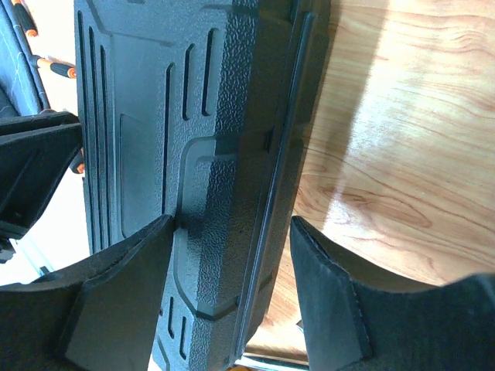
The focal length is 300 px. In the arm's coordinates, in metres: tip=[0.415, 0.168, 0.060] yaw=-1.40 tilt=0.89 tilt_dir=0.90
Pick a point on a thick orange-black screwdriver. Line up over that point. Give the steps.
Thick orange-black screwdriver: pixel (28, 25)
Going straight down, the gripper lands at: (232, 223)
Offset right in the image ~ -0.387 m
Offset up in the image ~ 0.159 m
Image right, in the arm's axes = (cos(yaw), sin(yaw)) = (cos(-1.40), sin(-1.40)) = (0.170, -0.985)
Image up, in the arm's axes = (-sin(yaw), cos(yaw)) = (0.985, 0.170)
Move = offset right * image right + offset up * image up = -0.387 * (0.170, -0.985) + 0.159 * (0.985, 0.170) = (0.091, 0.408) m
New position = tip + move = (0.415, 0.168) + (0.091, 0.408) = (0.506, 0.576) m
Distance to move = sqrt(0.091**2 + 0.408**2) = 0.418 m
Already lined up (within 0.02 m)? 0.418 >= 0.02, so no
